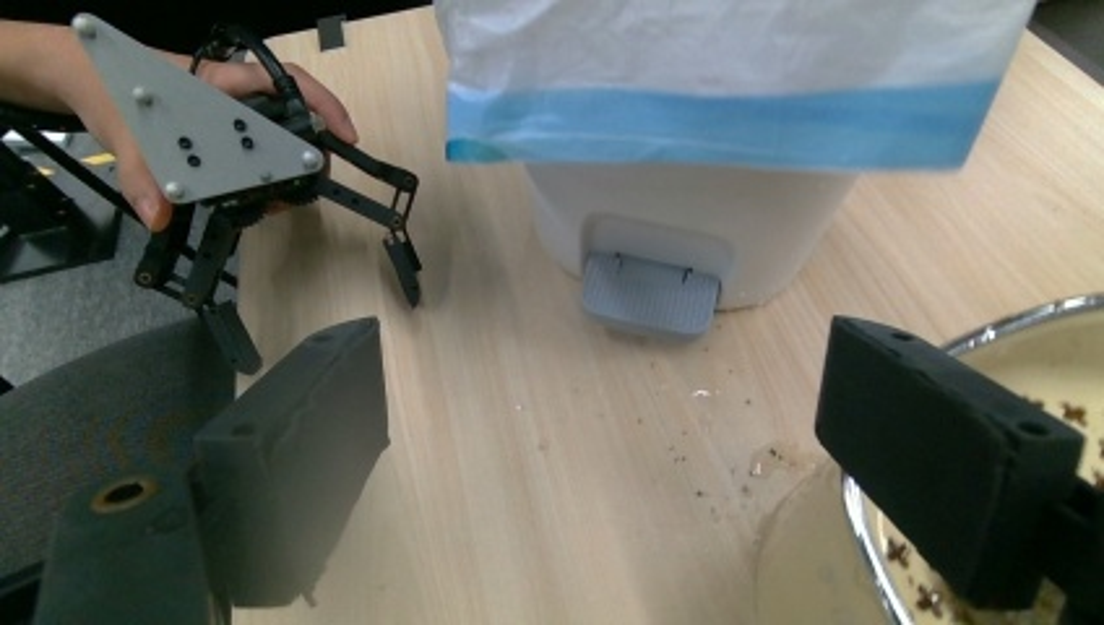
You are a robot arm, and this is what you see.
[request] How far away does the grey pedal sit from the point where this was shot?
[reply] about 11.4 in
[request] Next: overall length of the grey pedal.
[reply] about 2.6 in
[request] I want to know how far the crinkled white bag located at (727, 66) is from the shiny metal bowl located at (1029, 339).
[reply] about 4.7 in
